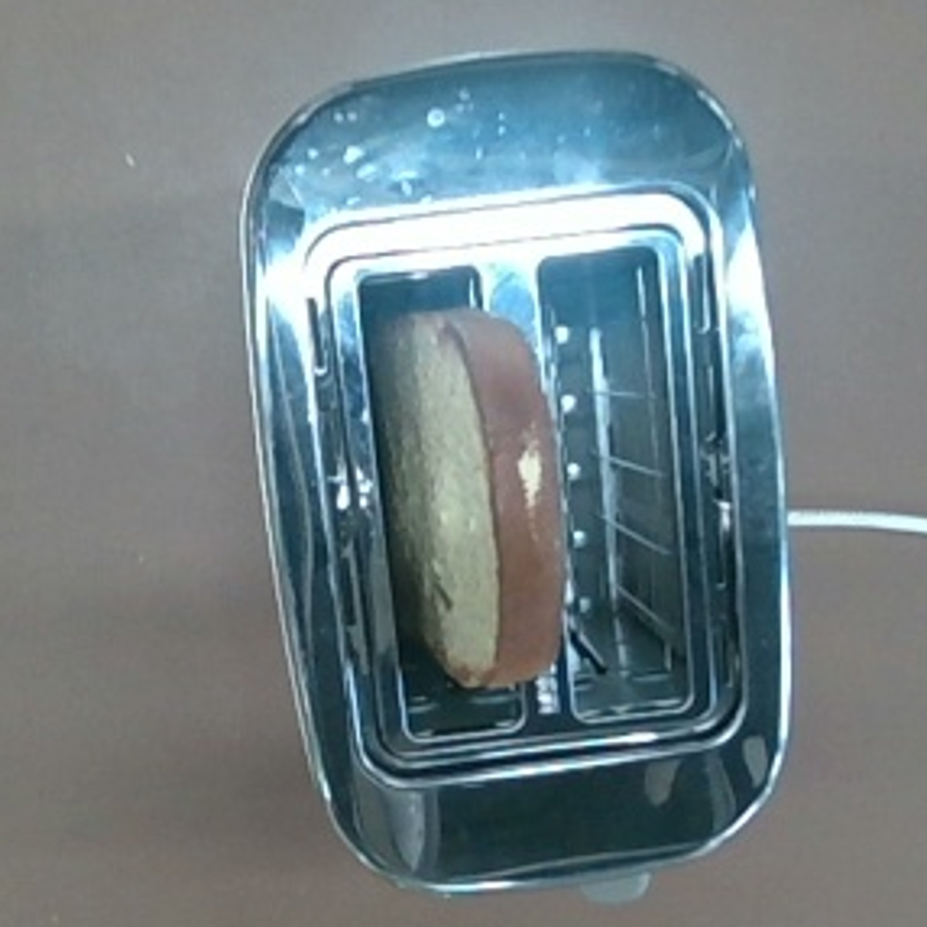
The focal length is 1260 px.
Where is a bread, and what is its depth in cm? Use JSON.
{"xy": [468, 435], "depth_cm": 32.5}
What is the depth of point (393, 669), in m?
0.38
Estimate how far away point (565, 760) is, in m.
0.39
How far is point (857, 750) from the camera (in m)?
0.59
